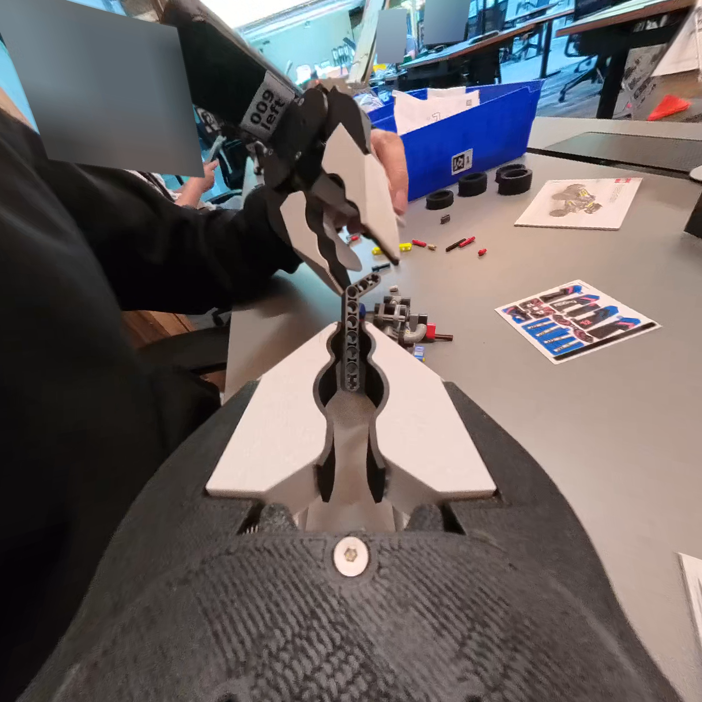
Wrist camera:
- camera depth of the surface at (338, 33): 447.6 centimetres
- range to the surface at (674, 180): 35.6 centimetres
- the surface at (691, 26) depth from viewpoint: 30.1 centimetres
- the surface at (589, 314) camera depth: 24.7 centimetres
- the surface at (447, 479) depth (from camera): 6.6 centimetres
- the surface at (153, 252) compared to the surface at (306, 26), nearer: the surface at (153, 252)
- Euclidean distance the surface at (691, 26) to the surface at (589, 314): 34.0 centimetres
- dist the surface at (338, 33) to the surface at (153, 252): 626.1 centimetres
